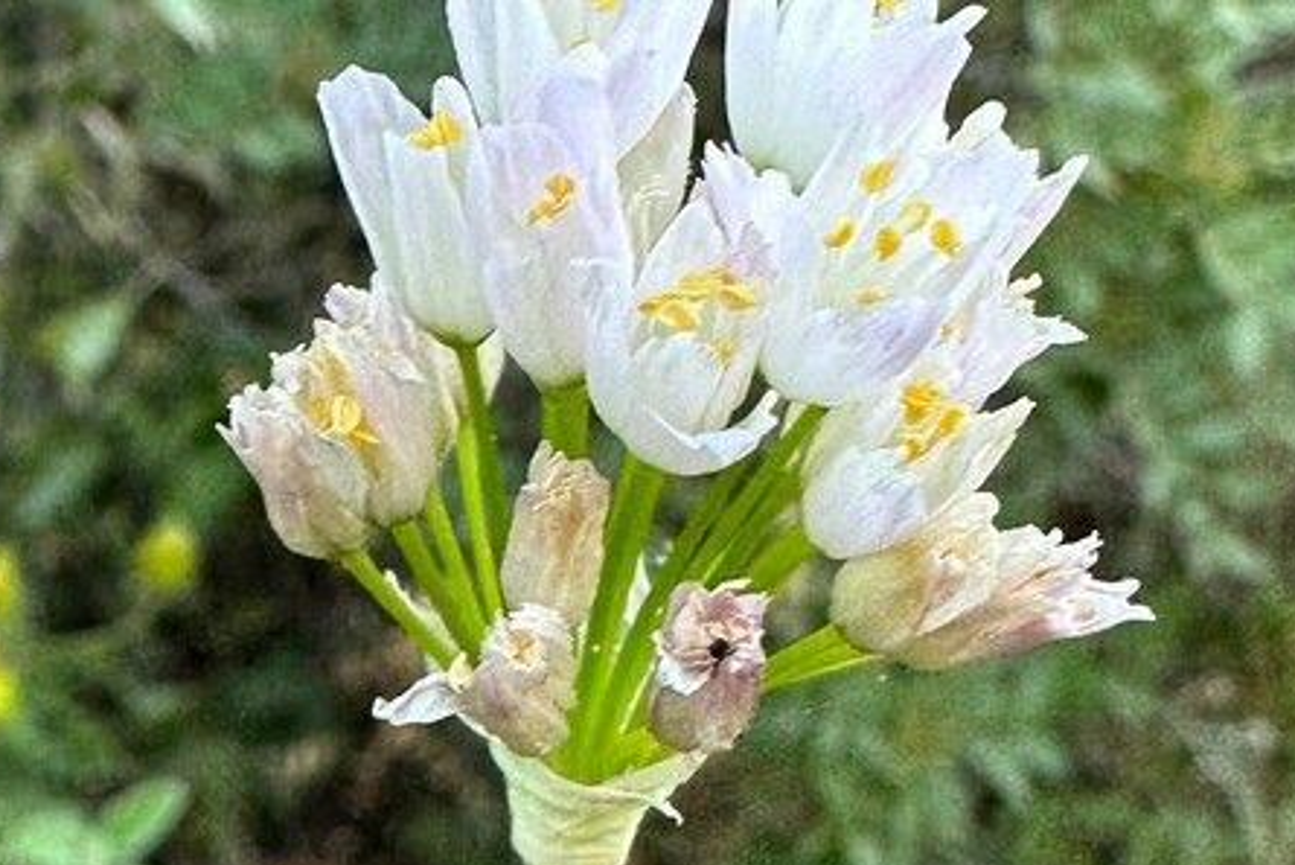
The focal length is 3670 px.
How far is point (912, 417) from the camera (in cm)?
14.7
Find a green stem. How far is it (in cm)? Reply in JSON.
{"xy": [612, 604], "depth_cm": 15.0}
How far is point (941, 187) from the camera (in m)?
0.145
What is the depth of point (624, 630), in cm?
15.5
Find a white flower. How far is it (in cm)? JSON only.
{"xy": [548, 219], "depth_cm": 14.4}
